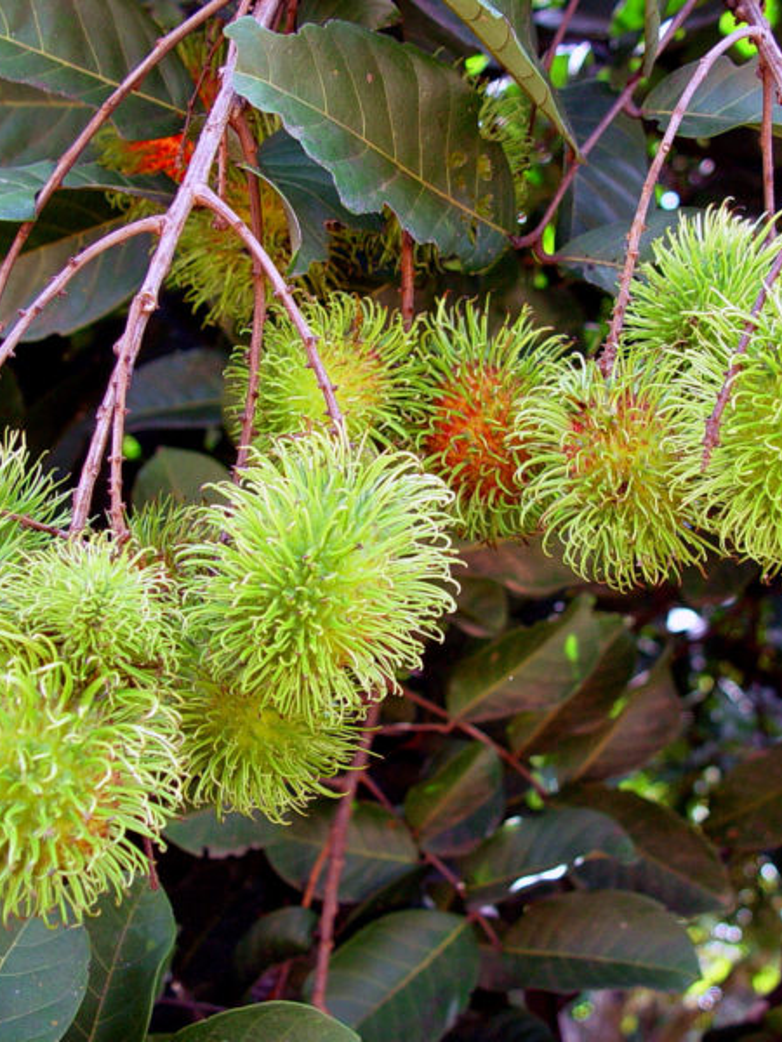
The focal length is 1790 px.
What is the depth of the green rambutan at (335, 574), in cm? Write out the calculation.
Opposite edges: (315, 430), (315, 720)
Real size ~ 6.4 cm
Apparent size = 720 - 430 = 290 px
Distance = focal length * real size / apparent size = 1790 * 6.4 / 290 = 39.5 cm
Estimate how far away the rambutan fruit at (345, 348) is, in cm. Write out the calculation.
Opposite edges: (224, 371), (417, 371)
Real size ~ 5.0 cm
Apparent size = 417 - 224 = 193 px
Distance = focal length * real size / apparent size = 1790 * 5.0 / 193 = 46.4 cm
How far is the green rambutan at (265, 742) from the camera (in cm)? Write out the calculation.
Opposite edges: (183, 744), (357, 744)
Real size ~ 4.0 cm
Apparent size = 357 - 183 = 174 px
Distance = focal length * real size / apparent size = 1790 * 4.0 / 174 = 41.1 cm
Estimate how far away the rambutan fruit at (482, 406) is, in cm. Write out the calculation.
Opposite edges: (522, 310), (482, 543)
Real size ~ 6.1 cm
Apparent size = sqrt((522 - 482)**2 + (543 - 310)**2) = 236 px
Distance = focal length * real size / apparent size = 1790 * 6.1 / 236 = 46.3 cm
